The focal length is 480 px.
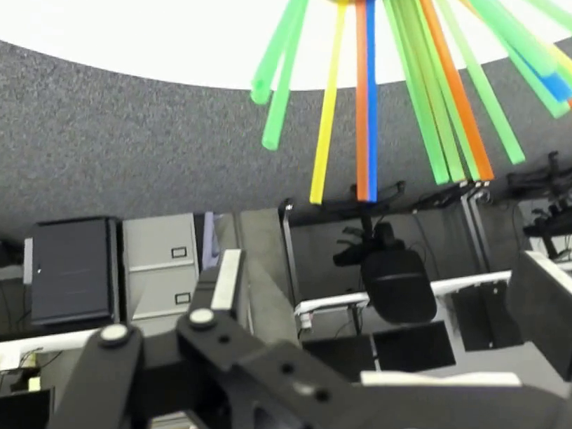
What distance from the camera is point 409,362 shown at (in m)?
3.37

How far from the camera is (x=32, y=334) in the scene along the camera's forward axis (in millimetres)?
2838

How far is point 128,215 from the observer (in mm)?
3115

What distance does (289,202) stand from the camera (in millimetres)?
3321

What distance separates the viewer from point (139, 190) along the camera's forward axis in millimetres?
2748

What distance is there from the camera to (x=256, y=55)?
0.56m

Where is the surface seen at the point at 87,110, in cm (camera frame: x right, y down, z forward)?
(-80.6, -42.3, 193.2)

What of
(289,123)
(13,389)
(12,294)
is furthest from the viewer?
(12,294)

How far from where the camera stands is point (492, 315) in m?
3.31

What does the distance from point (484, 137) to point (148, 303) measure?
2.25m

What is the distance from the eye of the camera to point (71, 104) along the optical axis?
1.89 metres

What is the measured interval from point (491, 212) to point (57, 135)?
134.52 inches

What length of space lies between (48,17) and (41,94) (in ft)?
4.97

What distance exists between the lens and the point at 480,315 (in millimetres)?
3387

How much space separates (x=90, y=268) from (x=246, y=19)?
2.69m

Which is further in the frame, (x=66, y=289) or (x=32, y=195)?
(x=66, y=289)

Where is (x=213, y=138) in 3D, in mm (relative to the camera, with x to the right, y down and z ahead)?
(-350, -368, 2306)

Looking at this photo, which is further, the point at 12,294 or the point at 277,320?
the point at 12,294

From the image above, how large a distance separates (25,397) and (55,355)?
0.32 meters

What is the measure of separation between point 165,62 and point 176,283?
8.596 feet

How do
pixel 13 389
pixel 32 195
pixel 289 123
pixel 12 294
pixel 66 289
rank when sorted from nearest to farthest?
pixel 289 123 < pixel 32 195 < pixel 66 289 < pixel 13 389 < pixel 12 294

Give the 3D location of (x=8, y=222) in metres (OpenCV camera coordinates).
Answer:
(-1.714, 0.049, 2.942)

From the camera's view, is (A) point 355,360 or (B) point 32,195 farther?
(A) point 355,360
